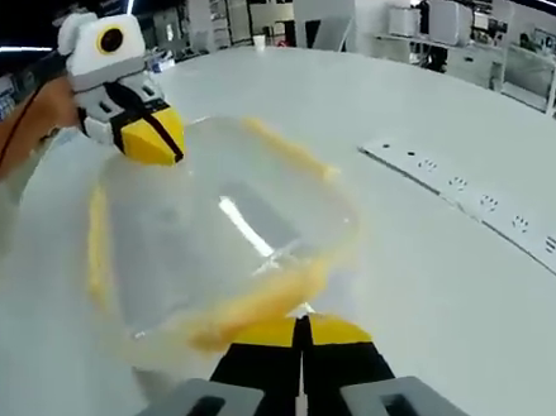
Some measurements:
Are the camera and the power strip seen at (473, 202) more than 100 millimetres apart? Yep
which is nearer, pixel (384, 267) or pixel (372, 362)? Pixel (372, 362)
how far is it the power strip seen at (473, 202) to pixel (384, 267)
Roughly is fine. 133 millimetres
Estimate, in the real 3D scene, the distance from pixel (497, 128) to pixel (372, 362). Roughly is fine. 497 millimetres
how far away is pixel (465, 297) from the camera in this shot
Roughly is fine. 151 millimetres
